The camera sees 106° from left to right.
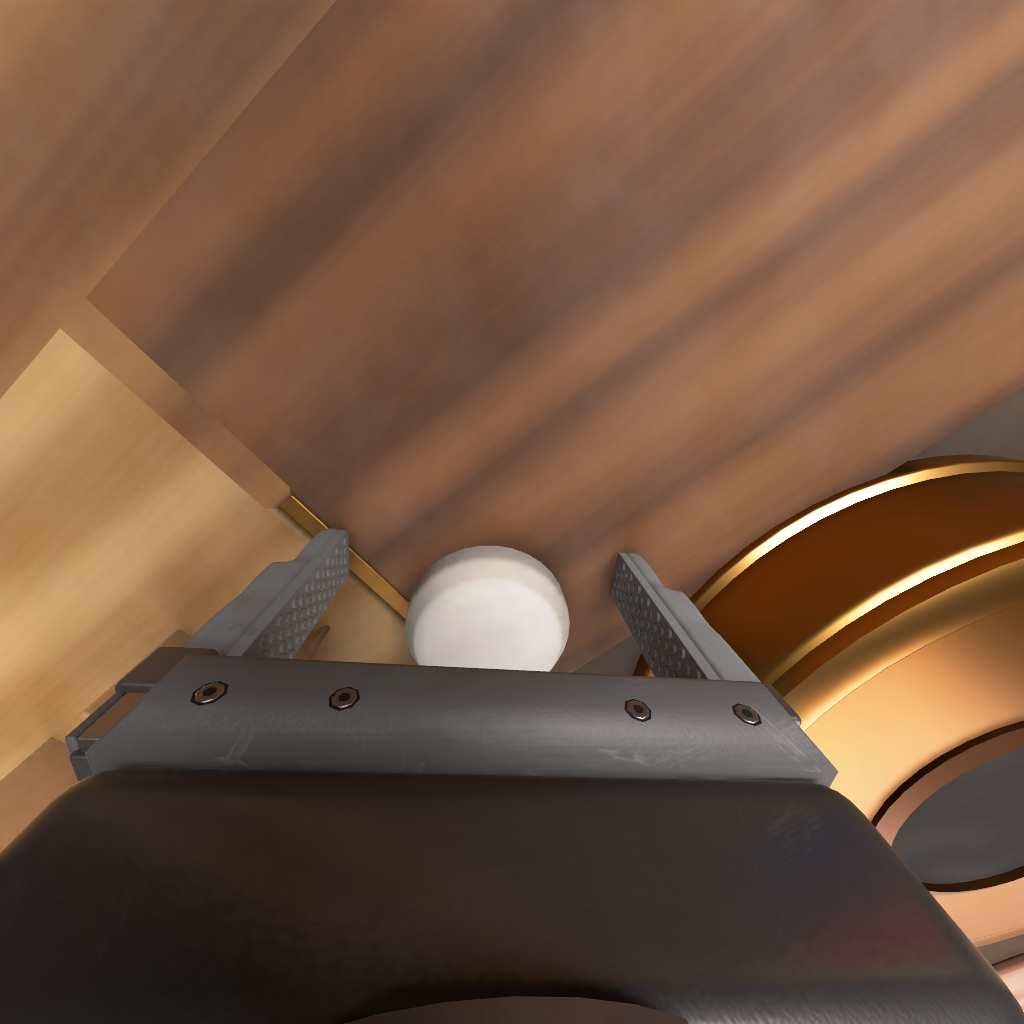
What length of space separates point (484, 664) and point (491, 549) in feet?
0.154

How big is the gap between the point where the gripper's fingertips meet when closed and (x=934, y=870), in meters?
0.239

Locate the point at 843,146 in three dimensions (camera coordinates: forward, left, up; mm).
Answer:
(118, -102, 112)

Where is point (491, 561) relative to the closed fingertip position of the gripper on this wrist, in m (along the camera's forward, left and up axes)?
(-0.012, -0.003, 0.002)

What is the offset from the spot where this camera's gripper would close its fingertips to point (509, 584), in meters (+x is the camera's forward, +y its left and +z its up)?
(-0.016, -0.010, -0.006)

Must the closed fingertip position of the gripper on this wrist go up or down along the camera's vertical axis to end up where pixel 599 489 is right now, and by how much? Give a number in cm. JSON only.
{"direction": "up", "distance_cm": 3.0}

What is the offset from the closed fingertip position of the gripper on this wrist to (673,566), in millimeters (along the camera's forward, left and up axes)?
(7, -82, -3)

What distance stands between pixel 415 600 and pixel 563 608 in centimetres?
6.0

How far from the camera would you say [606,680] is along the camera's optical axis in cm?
7.4

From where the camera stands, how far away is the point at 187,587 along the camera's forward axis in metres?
0.160

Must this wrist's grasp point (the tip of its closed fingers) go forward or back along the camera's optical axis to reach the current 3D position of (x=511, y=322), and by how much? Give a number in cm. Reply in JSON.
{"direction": "back", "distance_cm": 3.2}

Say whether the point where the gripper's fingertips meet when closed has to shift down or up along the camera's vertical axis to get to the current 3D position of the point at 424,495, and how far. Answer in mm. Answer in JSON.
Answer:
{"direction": "up", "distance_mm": 28}

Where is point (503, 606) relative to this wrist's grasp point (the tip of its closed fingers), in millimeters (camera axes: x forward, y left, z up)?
(-15, -8, -15)

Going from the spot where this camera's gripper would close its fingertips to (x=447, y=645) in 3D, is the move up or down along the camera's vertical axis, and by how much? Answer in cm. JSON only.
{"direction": "down", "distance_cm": 3.2}

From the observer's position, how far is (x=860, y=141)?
11.8cm

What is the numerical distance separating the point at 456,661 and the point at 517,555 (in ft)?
0.162

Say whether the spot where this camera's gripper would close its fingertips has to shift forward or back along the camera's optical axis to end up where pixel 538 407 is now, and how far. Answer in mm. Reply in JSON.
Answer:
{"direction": "back", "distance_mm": 21}

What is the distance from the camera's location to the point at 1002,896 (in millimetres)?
183

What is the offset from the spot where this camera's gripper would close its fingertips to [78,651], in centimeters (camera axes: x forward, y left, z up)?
(0.6, 17.8, -4.0)

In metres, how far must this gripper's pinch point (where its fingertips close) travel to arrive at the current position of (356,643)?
0.072
